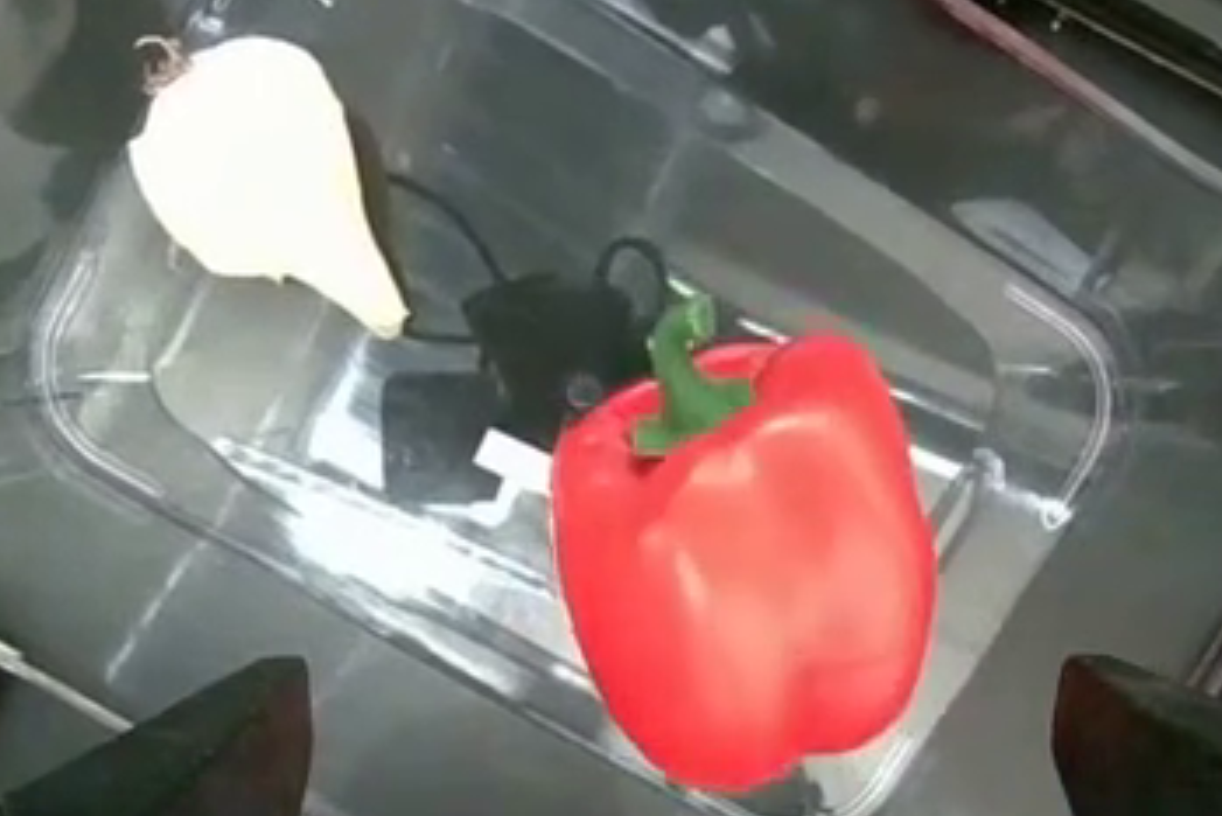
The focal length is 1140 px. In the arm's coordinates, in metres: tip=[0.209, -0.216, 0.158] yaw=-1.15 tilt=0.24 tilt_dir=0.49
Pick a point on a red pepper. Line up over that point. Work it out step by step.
Red pepper: at (740, 569)
Spot straight below the gripper: (669, 570)
Error right in the image ~ 0.012 m
Error up in the image ~ 0.001 m
Image right, in the arm's axes = (cos(yaw), sin(yaw)) = (cos(-1.15), sin(-1.15)) = (0.408, -0.913)
Image up, in the arm's axes = (-sin(yaw), cos(yaw)) = (0.913, 0.408)
Move = error right * image right + error up * image up = 0.012 * (0.408, -0.913) + 0.001 * (0.913, 0.408) = (0.006, -0.011) m
New position = tip + move = (0.209, -0.216) + (0.006, -0.011) = (0.215, -0.227) m
Length of the move = sqrt(0.006**2 + (-0.011)**2) = 0.013 m
Lined up already (within 0.02 m)? 0.013 < 0.02, so yes
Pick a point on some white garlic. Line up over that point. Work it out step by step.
White garlic: at (267, 187)
Spot straight below the gripper: (669, 570)
Error right in the image ~ -0.081 m
Error up in the image ~ 0.072 m
Image right, in the arm's axes = (cos(yaw), sin(yaw)) = (cos(-1.15), sin(-1.15)) = (0.408, -0.913)
Image up, in the arm's axes = (-sin(yaw), cos(yaw)) = (0.913, 0.408)
Move = error right * image right + error up * image up = -0.081 * (0.408, -0.913) + 0.072 * (0.913, 0.408) = (0.033, 0.103) m
New position = tip + move = (0.209, -0.216) + (0.033, 0.103) = (0.242, -0.113) m
Length of the move = sqrt(0.033**2 + 0.103**2) = 0.108 m
Lined up already (within 0.02 m)? 0.108 >= 0.02, so no
